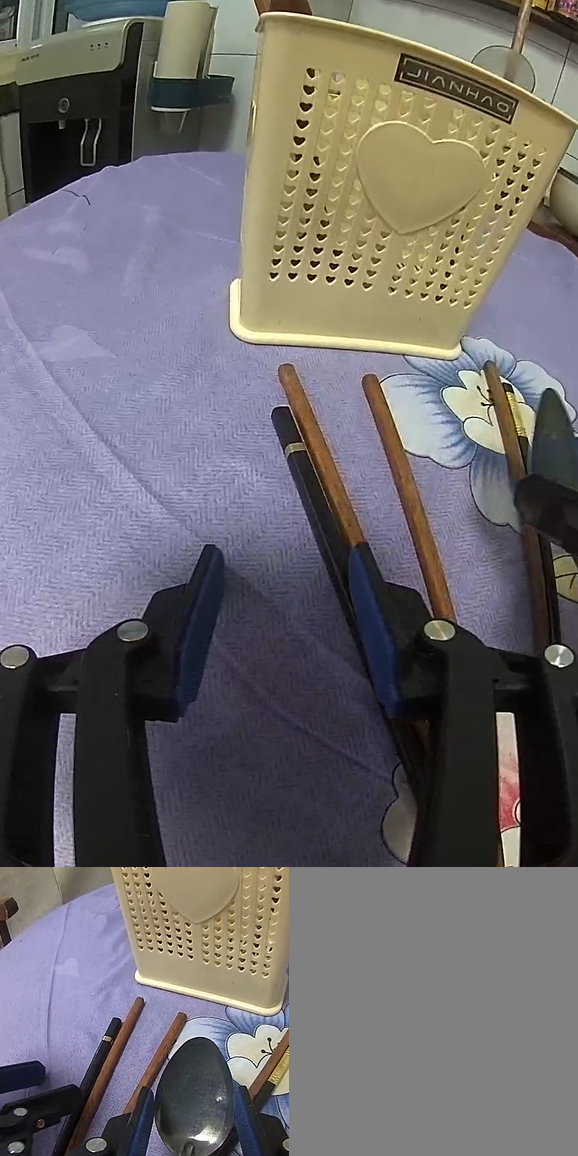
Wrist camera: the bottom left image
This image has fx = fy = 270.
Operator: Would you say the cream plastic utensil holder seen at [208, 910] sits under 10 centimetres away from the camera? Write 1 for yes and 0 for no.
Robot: 0
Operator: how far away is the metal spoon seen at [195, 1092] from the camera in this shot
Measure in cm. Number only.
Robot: 11.4
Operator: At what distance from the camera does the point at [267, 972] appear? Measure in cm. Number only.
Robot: 17.3
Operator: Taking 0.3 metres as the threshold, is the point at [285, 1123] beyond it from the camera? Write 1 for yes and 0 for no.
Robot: 0
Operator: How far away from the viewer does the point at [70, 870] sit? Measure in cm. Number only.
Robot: 87.6
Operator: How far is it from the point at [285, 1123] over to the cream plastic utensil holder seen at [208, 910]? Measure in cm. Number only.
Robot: 14.1
